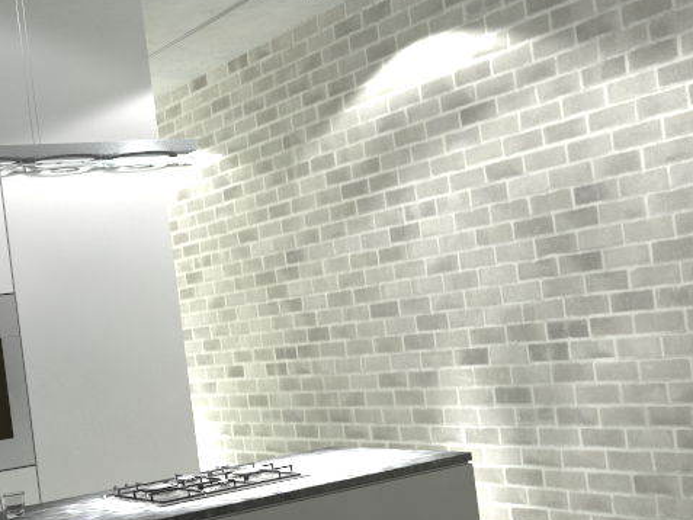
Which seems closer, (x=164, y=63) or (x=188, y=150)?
(x=188, y=150)

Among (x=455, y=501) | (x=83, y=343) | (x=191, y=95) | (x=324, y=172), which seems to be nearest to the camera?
(x=455, y=501)

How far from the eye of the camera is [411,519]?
394cm

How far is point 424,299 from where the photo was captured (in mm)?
6006

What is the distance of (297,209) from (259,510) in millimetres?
3437

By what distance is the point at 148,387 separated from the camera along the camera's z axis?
5.57 meters

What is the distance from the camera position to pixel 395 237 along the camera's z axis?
20.2ft

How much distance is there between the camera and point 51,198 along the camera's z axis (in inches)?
214

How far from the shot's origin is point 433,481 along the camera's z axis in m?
3.99

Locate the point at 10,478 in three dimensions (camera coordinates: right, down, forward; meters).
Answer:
(-1.34, 0.88, 5.24)

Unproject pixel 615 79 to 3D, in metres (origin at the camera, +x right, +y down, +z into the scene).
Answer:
(1.01, -0.68, 4.79)

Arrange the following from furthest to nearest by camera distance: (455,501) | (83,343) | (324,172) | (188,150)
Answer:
(324,172)
(83,343)
(188,150)
(455,501)

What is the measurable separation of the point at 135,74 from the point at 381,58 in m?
1.18

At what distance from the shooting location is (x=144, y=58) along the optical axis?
572 centimetres

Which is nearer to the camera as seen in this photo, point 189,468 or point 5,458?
point 5,458

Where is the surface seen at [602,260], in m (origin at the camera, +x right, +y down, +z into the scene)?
(0.99, 0.00, 4.94)

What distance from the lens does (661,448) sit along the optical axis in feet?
15.6

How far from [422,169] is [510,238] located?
0.71 m

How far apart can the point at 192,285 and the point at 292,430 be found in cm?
143

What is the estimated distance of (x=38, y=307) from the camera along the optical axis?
5.37 meters

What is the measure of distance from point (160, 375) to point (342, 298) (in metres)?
1.34

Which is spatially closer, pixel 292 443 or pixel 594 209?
pixel 594 209

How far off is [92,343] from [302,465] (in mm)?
1490
